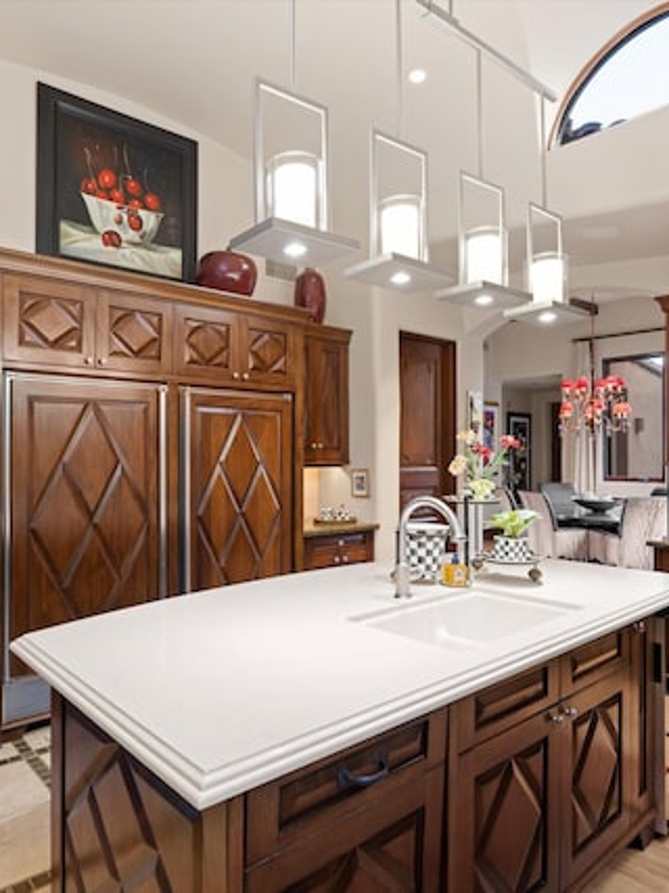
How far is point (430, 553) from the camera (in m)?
2.314
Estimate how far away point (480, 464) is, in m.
2.424
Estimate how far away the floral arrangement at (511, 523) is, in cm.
251.4
